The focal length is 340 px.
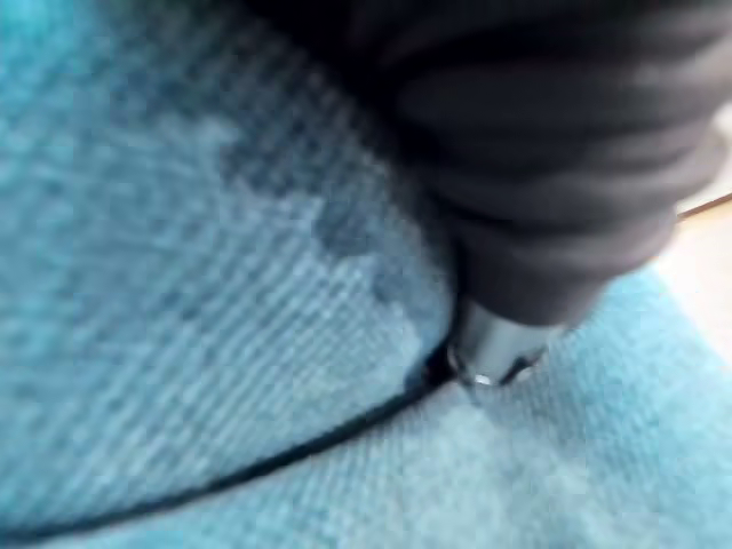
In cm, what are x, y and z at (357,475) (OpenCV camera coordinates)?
(-0.3, 3.8, 6.9)

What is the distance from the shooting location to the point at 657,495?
3.30 inches

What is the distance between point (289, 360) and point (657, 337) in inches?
4.22

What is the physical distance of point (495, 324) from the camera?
0.08 metres

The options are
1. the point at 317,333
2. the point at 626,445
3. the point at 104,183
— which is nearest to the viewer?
the point at 104,183

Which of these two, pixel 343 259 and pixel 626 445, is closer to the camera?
pixel 343 259

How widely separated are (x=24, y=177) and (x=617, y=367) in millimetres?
124

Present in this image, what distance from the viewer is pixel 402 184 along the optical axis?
0.220 feet

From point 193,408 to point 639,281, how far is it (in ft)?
0.43

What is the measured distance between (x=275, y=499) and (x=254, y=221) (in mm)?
49

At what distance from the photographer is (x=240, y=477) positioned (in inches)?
2.44

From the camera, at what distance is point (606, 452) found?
8.4cm

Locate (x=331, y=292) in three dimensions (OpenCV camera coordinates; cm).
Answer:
(-0.8, 0.1, 6.4)

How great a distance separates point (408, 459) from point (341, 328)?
0.03 metres

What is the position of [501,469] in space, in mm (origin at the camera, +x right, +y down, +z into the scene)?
(29, 42, 79)

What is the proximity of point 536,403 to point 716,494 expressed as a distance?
55 millimetres

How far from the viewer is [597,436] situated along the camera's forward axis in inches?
3.35

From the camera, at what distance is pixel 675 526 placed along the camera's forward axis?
83 millimetres

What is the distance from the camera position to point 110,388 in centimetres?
4.8

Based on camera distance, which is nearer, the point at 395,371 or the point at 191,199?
the point at 191,199

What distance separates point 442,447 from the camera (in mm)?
76

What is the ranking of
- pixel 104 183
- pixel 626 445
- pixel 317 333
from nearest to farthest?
pixel 104 183 < pixel 317 333 < pixel 626 445
